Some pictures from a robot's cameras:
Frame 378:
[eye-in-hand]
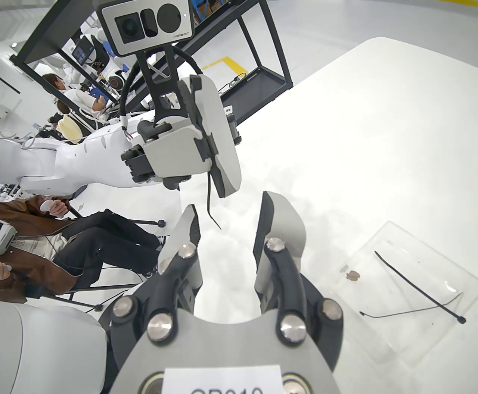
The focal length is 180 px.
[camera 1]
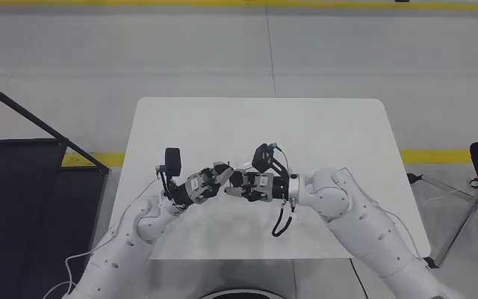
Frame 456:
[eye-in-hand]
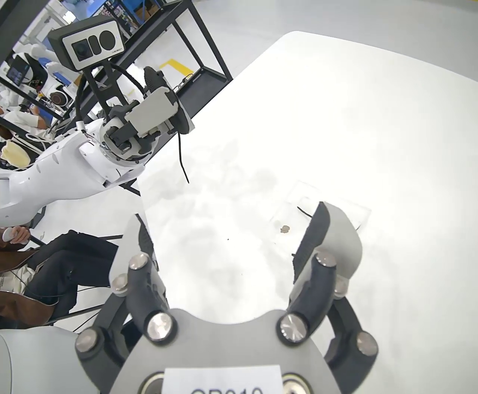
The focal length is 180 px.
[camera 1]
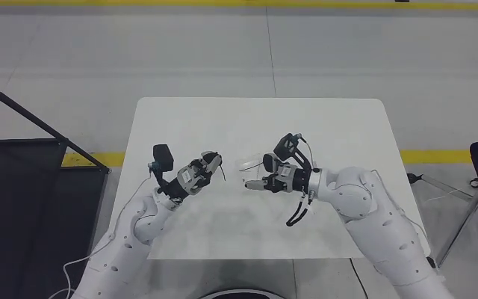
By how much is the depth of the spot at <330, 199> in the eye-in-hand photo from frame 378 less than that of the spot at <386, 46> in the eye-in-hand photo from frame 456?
0.791 m
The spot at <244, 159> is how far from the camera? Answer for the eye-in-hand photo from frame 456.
roughly 0.361 m
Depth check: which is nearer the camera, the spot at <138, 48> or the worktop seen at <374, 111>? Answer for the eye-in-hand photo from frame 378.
the spot at <138, 48>
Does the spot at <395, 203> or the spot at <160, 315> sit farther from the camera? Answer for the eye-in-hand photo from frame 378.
the spot at <395, 203>
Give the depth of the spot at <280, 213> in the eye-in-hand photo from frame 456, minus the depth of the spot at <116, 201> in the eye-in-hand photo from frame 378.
-1.617 m
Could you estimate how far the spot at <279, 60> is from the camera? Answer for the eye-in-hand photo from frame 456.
roughly 0.442 m
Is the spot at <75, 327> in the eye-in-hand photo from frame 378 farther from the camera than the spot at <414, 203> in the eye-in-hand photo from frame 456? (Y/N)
Y
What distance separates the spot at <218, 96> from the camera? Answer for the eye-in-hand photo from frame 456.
roughly 0.495 m
